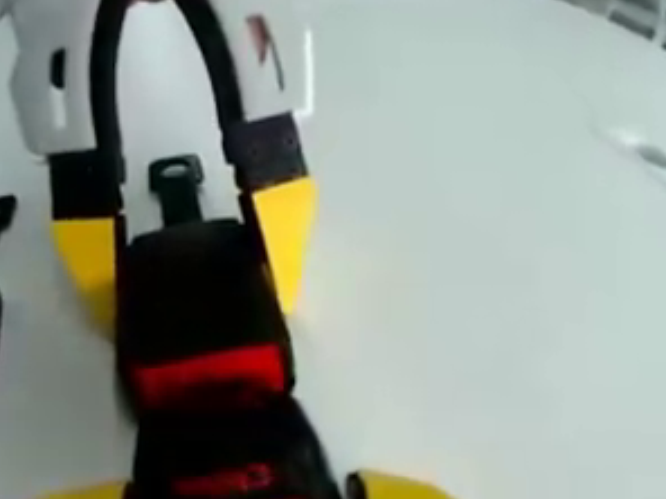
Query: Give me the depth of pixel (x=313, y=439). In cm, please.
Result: 11.4
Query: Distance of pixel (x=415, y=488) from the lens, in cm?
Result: 9.8
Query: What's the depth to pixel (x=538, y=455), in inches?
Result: 5.4
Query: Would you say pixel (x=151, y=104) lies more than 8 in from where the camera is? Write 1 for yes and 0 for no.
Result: 1
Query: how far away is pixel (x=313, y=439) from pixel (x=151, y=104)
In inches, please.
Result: 11.4
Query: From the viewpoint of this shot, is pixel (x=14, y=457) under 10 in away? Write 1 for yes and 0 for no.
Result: 1
